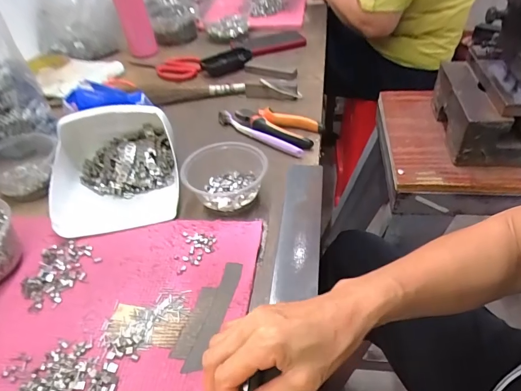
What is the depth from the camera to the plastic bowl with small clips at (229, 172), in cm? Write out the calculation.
Edge pixels: (180, 171), (267, 171)
Actual size parallel to the image plane ≈ 11.4 cm
Size in pixels = 267 - 180 = 87 px
Focal length ≈ 370 px
Depth = focal length * actual size / size in pixels = 370 * 11.4 / 87 = 48.5 cm
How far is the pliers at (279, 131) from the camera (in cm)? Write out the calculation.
Edge pixels: (235, 111), (311, 148)
Actual size parallel to the image plane ≈ 13.6 cm
Size in pixels = sqrt((311 - 235)^2 + (148 - 111)^2) = 85 px
Depth = focal length * actual size / size in pixels = 370 * 13.6 / 85 = 59.2 cm
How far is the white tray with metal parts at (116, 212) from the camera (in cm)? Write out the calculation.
Edge pixels: (111, 105), (111, 232)
Actual size parallel to the image plane ≈ 16.8 cm
Size in pixels = 232 - 105 = 127 px
Depth = focal length * actual size / size in pixels = 370 * 16.8 / 127 = 48.9 cm
